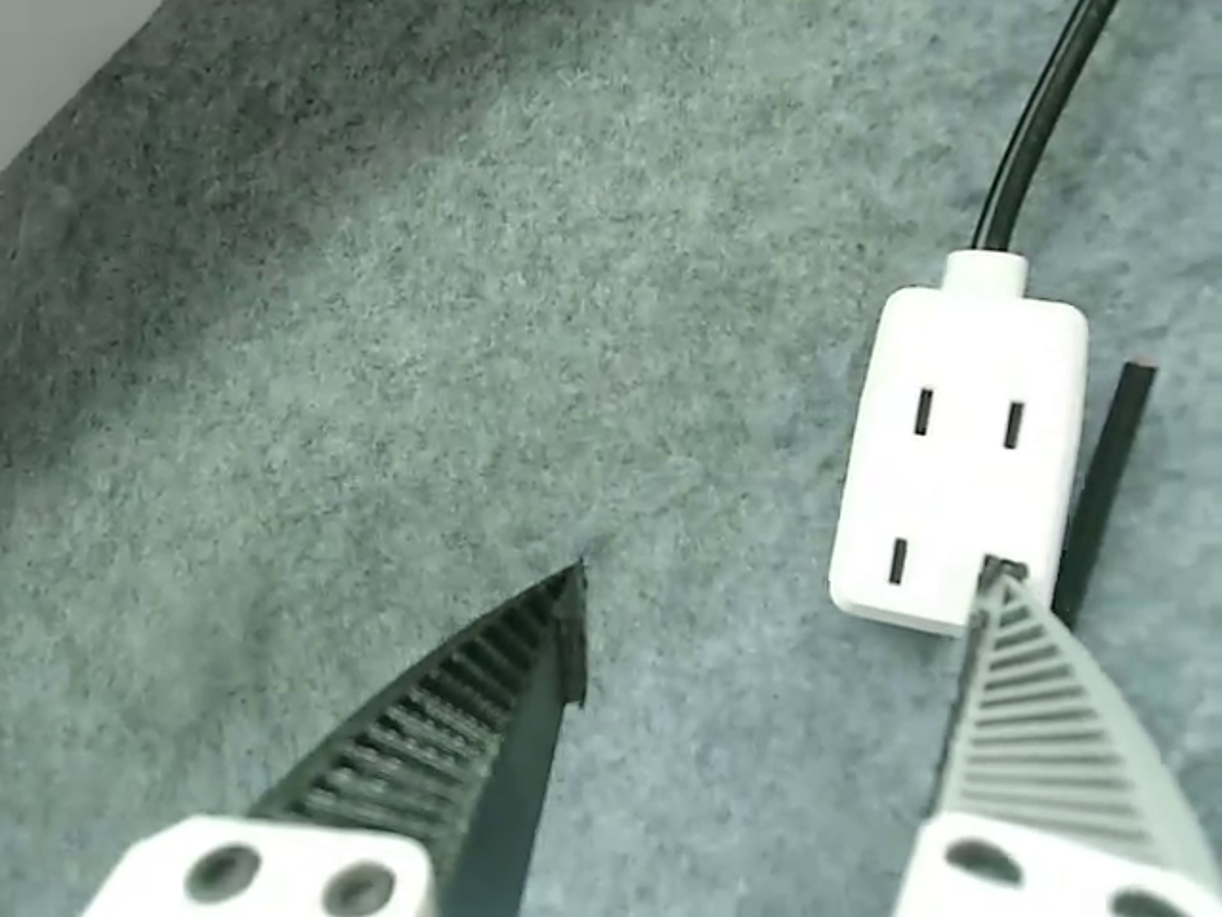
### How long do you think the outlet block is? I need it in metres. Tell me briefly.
Tip to tip, the outlet block measures about 0.059 m.

